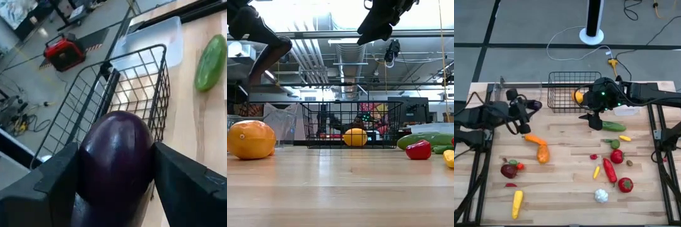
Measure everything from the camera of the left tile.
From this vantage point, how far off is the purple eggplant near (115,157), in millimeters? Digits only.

94

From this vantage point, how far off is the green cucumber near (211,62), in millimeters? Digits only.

433

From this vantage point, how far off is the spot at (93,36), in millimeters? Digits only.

3373

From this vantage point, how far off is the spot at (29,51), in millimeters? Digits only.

4810

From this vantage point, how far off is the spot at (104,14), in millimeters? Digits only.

3743

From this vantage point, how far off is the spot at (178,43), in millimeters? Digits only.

518

